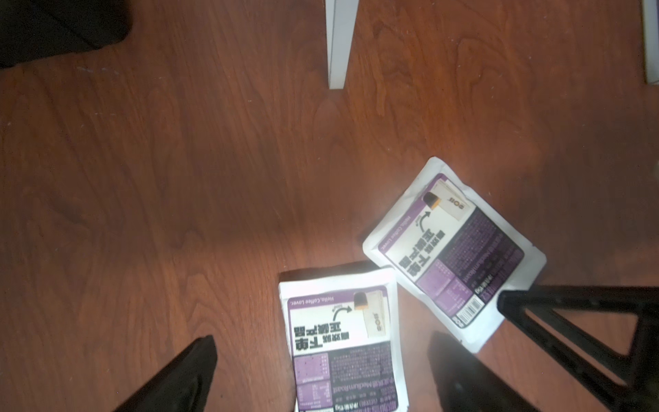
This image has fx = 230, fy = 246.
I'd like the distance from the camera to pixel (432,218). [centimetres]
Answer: 19.4 centimetres
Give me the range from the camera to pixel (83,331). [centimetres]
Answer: 18.6 centimetres
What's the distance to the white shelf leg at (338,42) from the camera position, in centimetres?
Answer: 13.6 centimetres
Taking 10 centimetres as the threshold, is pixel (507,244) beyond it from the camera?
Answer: yes
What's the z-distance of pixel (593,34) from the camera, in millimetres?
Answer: 208 millimetres
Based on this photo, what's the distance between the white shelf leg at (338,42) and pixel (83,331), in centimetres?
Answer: 27.8 centimetres
